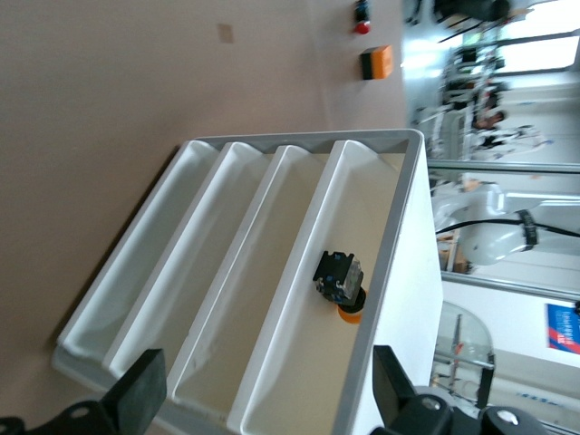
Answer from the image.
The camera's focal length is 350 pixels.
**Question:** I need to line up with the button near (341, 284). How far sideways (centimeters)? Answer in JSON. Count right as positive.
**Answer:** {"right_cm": 4.9}

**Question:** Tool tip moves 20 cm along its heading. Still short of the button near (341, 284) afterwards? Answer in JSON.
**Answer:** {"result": false}

